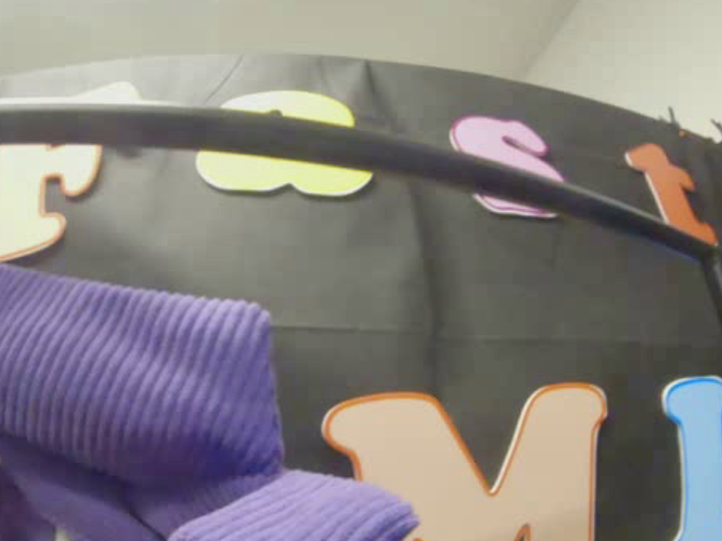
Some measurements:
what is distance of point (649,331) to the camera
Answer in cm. 64.6 centimetres
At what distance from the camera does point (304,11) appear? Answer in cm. 181.1 centimetres
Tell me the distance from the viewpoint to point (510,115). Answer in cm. 88.7 centimetres
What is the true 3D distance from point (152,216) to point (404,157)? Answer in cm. 48.1 centimetres
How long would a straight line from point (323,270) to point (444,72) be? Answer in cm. 61.7 centimetres
